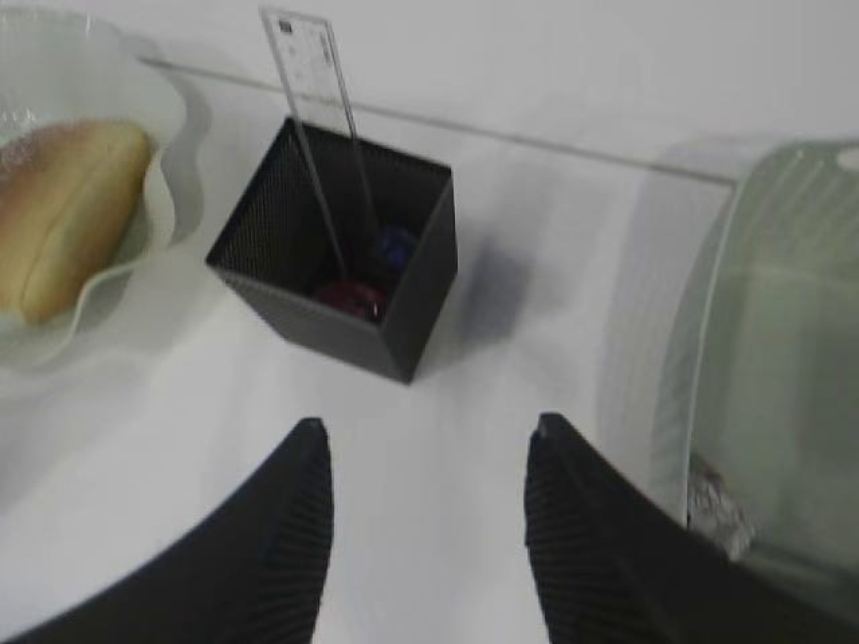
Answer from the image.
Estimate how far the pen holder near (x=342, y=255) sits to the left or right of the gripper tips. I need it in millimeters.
39 millimeters left

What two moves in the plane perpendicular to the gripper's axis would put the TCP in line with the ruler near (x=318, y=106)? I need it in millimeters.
38 millimeters left, 34 millimeters up

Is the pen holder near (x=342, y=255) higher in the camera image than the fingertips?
Yes

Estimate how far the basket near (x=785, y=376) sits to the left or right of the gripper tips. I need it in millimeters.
179 millimeters right

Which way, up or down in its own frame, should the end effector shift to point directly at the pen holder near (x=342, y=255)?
Down

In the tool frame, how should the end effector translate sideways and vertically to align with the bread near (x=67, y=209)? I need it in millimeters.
167 millimeters left, 21 millimeters down

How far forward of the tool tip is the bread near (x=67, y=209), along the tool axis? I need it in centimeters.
About 21 centimeters

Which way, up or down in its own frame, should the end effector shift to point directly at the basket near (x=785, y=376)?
Down

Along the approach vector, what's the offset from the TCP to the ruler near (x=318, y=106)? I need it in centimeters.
About 16 centimeters

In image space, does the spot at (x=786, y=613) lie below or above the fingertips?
Below

